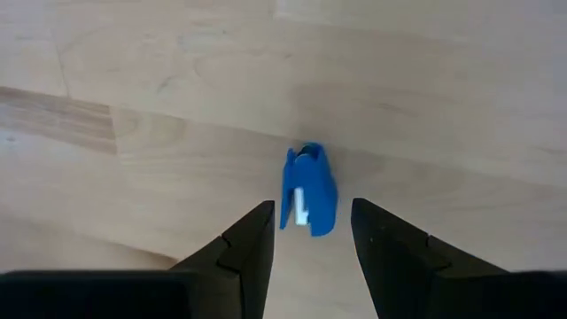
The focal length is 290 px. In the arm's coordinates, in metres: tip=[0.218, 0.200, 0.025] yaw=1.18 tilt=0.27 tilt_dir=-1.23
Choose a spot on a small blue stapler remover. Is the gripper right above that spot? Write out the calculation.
Small blue stapler remover: pixel (309, 193)
Where the gripper would land: (315, 195)
Gap right in the picture ≈ -0.003 m
Gap up in the picture ≈ 0.001 m
Picture right, in the arm's axes = (cos(yaw), sin(yaw)) = (cos(1.18), sin(1.18)) = (0.381, 0.925)
Picture up, in the arm's axes = (-sin(yaw), cos(yaw)) = (-0.925, 0.381)
Move = gap right × picture right + gap up × picture up = -0.003 × (0.381, 0.925) + 0.001 × (-0.925, 0.381) = (-0.002, -0.002) m
Target = tip + move = (0.218, 0.200) + (-0.002, -0.002) = (0.216, 0.198) m
Length of the move = √((-0.002)² + (-0.002)²) = 0.003 m
Lined up (within 0.02 m)? 0.003 < 0.02, so yes
